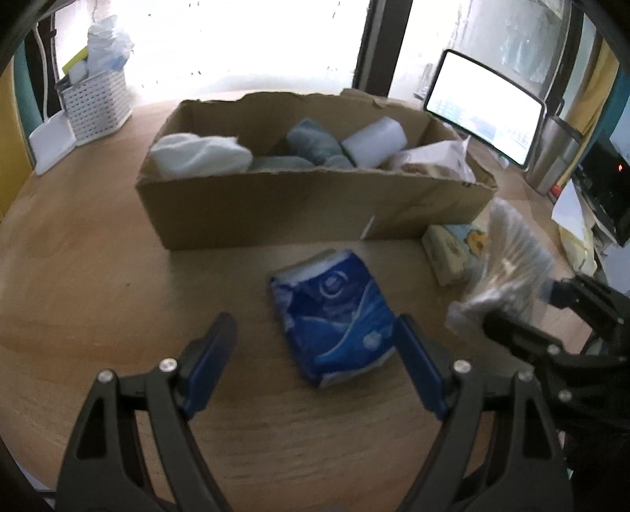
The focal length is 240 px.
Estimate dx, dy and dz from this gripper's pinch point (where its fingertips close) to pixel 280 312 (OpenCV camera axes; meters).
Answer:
(-0.018, -0.003, 0.001)

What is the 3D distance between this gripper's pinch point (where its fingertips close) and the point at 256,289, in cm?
4.2

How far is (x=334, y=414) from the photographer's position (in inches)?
4.35

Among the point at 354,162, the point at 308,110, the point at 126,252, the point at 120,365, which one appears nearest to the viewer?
the point at 120,365

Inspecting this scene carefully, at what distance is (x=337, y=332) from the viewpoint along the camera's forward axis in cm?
12.2

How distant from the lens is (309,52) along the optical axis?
0.385m

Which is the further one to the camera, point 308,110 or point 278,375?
point 308,110

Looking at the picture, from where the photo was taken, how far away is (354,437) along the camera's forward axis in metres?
0.103

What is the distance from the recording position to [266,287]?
0.490ft

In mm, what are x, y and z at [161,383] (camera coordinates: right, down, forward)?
(-49, 41, 59)

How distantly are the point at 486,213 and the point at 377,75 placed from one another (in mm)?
403

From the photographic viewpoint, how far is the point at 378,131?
19.8 cm

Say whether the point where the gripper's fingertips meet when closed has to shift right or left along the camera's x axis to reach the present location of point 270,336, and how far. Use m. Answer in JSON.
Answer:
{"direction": "left", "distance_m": 0.024}

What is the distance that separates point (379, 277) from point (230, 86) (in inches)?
20.11

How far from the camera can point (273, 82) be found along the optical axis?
0.429 metres

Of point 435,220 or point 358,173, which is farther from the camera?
point 435,220

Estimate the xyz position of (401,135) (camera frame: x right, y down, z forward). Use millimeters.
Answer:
(83, -114, 198)

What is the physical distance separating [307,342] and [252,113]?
0.626 feet

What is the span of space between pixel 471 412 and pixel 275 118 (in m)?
0.238

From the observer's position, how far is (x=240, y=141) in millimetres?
203

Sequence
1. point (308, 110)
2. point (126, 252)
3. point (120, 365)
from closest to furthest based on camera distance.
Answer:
point (120, 365) → point (126, 252) → point (308, 110)

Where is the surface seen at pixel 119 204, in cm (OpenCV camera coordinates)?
(-18.6, -4.9, 17.2)

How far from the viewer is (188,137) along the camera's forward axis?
10.7 centimetres

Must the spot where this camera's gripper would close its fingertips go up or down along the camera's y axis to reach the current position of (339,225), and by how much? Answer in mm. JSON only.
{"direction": "up", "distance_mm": 55}

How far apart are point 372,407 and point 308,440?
0.131 feet

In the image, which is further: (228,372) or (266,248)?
(266,248)

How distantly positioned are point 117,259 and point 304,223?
0.486ft
